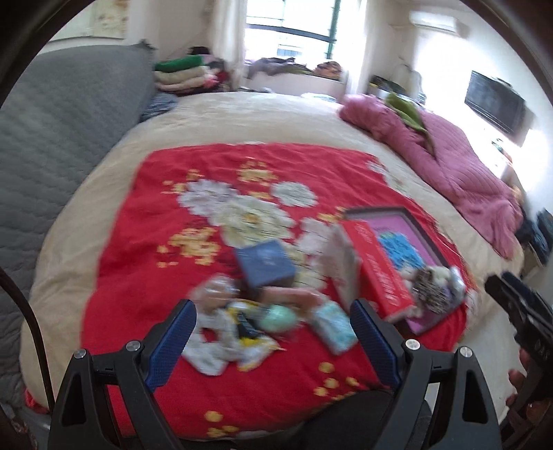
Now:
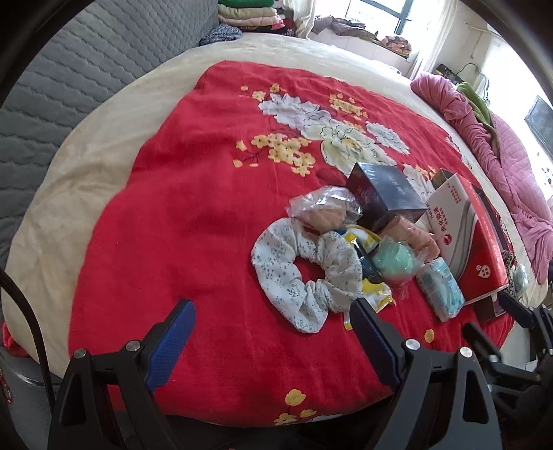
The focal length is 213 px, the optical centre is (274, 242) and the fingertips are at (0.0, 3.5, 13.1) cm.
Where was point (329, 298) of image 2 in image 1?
[222, 353]
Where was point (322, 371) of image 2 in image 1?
[230, 399]
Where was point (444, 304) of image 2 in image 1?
[333, 341]
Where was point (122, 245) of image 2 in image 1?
[101, 331]
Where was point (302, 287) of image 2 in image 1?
[203, 347]
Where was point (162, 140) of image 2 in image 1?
[111, 251]
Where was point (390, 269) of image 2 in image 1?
[266, 326]
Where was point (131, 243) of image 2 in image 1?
[106, 330]
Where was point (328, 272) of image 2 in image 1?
[218, 336]
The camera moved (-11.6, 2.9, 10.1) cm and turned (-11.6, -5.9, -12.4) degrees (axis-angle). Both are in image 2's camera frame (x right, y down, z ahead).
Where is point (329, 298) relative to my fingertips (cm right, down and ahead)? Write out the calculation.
In image 1: (222, 353)
Lens distortion: too large to triangulate
Estimated depth ≈ 17.9 cm
Right of the camera ≈ 4.8 cm
Down from the camera ≈ 5.0 cm
Offset = (right, down, depth) − fingertips = (4.8, 5.0, 17.9) − (0.0, 3.5, 13.1) = (4.8, 1.5, 4.8) cm
Between the fingers? no
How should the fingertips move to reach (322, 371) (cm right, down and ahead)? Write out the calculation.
In image 1: (230, 399)
Lens distortion: too large to triangulate
Estimated depth ≈ 15.9 cm
Right of the camera ≈ 4.2 cm
Down from the camera ≈ 11.3 cm
Offset = (right, down, depth) − fingertips = (4.2, 11.3, 15.9) − (0.0, 3.5, 13.1) = (4.2, 7.8, 2.8) cm
Between the fingers? no
